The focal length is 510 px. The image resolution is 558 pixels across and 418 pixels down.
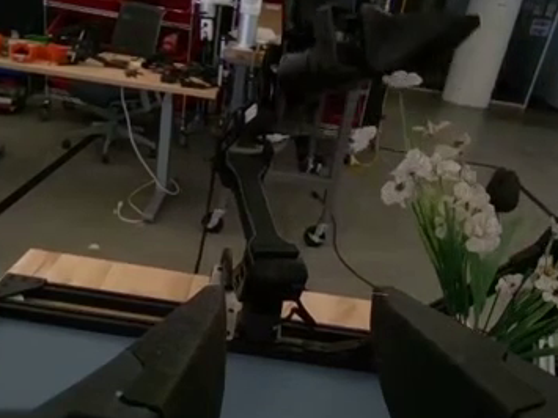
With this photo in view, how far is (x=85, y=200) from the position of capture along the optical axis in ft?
9.73

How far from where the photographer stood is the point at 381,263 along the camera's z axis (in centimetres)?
281.1

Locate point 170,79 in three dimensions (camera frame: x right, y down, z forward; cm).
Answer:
(-57.6, -68.4, 269.1)

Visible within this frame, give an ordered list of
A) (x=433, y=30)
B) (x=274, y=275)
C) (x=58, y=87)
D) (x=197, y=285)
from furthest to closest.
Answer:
(x=58, y=87), (x=197, y=285), (x=274, y=275), (x=433, y=30)

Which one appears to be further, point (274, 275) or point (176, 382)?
point (274, 275)

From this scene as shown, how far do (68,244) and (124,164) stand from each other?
3.874ft

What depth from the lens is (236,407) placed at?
1.996 ft

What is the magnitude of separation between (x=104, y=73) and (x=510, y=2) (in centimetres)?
444.8

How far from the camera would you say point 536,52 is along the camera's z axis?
566.6 cm

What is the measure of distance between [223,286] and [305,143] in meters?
2.87

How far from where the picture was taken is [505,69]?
5723mm

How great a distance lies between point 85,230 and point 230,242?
2.511ft

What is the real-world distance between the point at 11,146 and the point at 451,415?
3.98m

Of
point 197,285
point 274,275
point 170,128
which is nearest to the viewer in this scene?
point 274,275

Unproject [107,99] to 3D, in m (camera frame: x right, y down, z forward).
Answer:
(-1.191, -0.756, 3.507)

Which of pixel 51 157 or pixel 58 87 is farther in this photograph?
pixel 58 87

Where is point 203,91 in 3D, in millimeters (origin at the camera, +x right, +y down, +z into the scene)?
(-384, -591, 2583)

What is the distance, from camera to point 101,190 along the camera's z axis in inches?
122.52

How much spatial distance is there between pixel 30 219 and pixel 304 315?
233.6cm

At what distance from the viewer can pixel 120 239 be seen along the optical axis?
8.556 feet

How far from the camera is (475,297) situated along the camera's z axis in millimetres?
516

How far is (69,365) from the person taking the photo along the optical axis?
24.57 inches

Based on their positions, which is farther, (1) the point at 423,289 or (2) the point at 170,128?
(2) the point at 170,128
